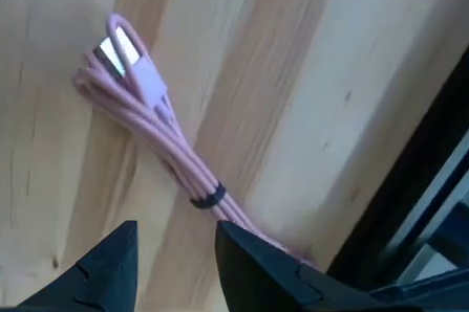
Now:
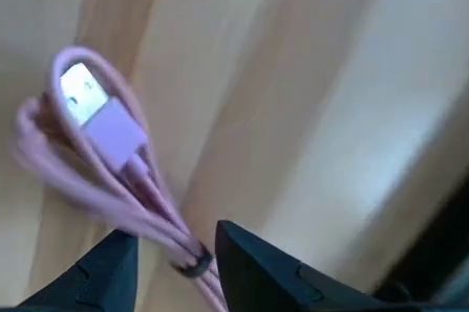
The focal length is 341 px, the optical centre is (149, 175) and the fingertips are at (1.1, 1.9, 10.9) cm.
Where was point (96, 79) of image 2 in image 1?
[131, 41]
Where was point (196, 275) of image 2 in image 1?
[211, 204]
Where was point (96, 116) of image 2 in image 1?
[133, 67]
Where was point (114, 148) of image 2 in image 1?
[147, 90]
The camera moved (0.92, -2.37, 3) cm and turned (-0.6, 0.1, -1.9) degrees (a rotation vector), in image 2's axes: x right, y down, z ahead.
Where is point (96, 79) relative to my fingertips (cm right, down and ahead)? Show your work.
Match in image 1: (131, 41)
Lens distortion: small
Corrected for the turn = (131, 41) rotated by (0.6, -0.1, 1.9) degrees = (135, 36)
Parallax in y = 36 - 79 = -43 px
Pixels from centre = 36 - 175 = -139 px
Depth = (focal length * move down - pixels from centre * move ahead) / parallax = (341 * (-2.37) - (-139) * 3) / (-43) = (-808.17 - (-417)) / (-43) = -391.17 / (-43) = 9.1 cm
Right of the camera = (x - centre x) * depth / focal length = (96 - 149) * 9.1 / 341 = -1.4 cm
Down from the camera = (y - centre y) * depth / focal length = (79 - 175) * 9.1 / 341 = -2.6 cm
Offset = (right, down, depth) - fingertips = (-1.4, -2.6, 9.1) - (1.1, 1.9, 10.9) = (-2.5, -4.5, -1.8) cm
Between the fingers? no
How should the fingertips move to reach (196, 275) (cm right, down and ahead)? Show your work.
Match in image 1: (211, 204)
Lens distortion: small
Corrected for the turn = (211, 204) rotated by (0.6, -0.1, 1.9) degrees = (209, 202)
Parallax in y = 202 - 275 = -73 px
Pixels from centre = 202 - 175 = 27 px
Depth = (focal length * move down - pixels from centre * move ahead) / parallax = (341 * (-2.37) - 27 * 3) / (-73) = (-808.17 - 81) / (-73) = -889.17 / (-73) = 12.2 cm
Right of the camera = (x - centre x) * depth / focal length = (196 - 149) * 12.2 / 341 = 1.7 cm
Down from the camera = (y - centre y) * depth / focal length = (275 - 175) * 12.2 / 341 = 3.6 cm
Offset = (right, down, depth) - fingertips = (1.7, 3.6, 12.2) - (1.1, 1.9, 10.9) = (0.6, 1.7, 1.3) cm
Between the fingers? no
